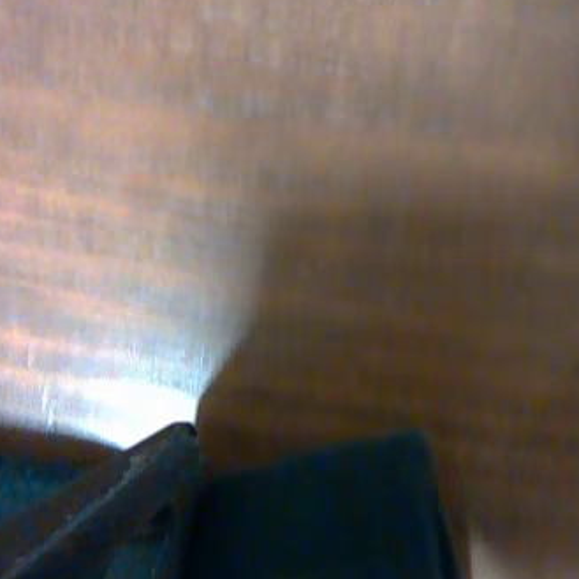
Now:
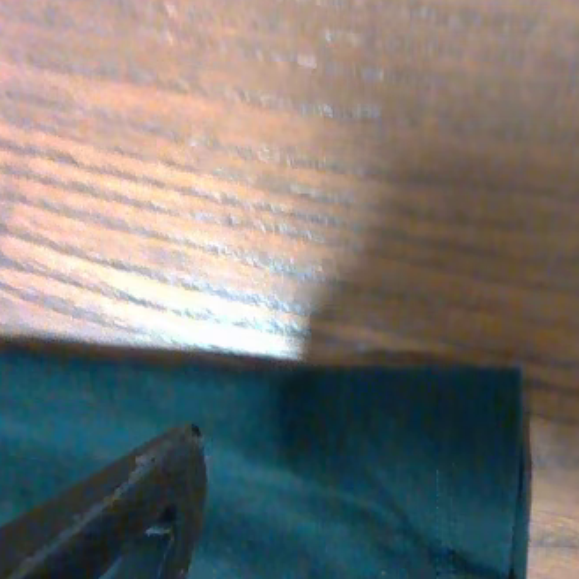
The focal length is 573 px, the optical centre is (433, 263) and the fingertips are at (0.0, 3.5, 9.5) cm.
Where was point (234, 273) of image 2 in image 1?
[96, 313]
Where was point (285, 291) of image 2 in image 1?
[163, 333]
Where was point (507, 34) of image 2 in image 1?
[430, 9]
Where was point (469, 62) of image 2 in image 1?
[386, 44]
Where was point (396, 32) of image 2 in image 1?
[297, 7]
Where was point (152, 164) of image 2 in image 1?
out of view
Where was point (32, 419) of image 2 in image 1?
out of view
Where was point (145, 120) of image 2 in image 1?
out of view
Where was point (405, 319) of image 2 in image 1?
[315, 363]
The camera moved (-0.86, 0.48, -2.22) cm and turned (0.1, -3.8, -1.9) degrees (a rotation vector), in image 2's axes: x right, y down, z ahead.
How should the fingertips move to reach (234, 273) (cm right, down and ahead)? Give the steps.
Match in image 1: (96, 313)
Lens distortion: small
Without the rotation = (96, 313) rotated by (-0.1, 3.8, 1.9) degrees = (144, 302)
Shift in x = 144 - 234 = -90 px
Pixels from centre = 144 - 433 = -289 px
Depth = (focal length · move right - pixels from centre · move ahead) / shift = (573 · (-0.86) - (-289) · (-2.22)) / (-90) = (-492.78 - 641.58) / (-90) = -1134.36 / (-90) = 12.6 cm
Right of the camera = (x - centre x) · depth / focal length = (234 - 433) · 12.6 / 573 = -4.4 cm
Down from the camera = (y - centre y) · depth / focal length = (273 - 263) · 12.6 / 573 = 0.2 cm
From the fingertips = (right, down, depth) - fingertips = (-4.4, 0.2, 12.6) - (0.0, 3.5, 9.5) = (-4.4, -3.3, 3.1) cm
Would the fingertips close on that exact spot? no
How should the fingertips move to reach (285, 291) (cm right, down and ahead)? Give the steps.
Match in image 1: (163, 333)
Lens distortion: small
Without the rotation = (163, 333) rotated by (-0.1, 3.8, 1.9) degrees = (206, 324)
Shift in x = 206 - 285 = -79 px
Pixels from centre = 206 - 433 = -227 px
Depth = (focal length · move right - pixels from centre · move ahead) / shift = (573 · (-0.86) - (-227) · (-2.22)) / (-79) = (-492.78 - 503.94) / (-79) = -996.72 / (-79) = 12.6 cm
Right of the camera = (x - centre x) · depth / focal length = (285 - 433) · 12.6 / 573 = -3.3 cm
Down from the camera = (y - centre y) · depth / focal length = (291 - 263) · 12.6 / 573 = 0.6 cm
From the fingertips = (right, down, depth) - fingertips = (-3.3, 0.6, 12.6) - (0.0, 3.5, 9.5) = (-3.3, -2.9, 3.1) cm
Would the fingertips close on that exact spot? no
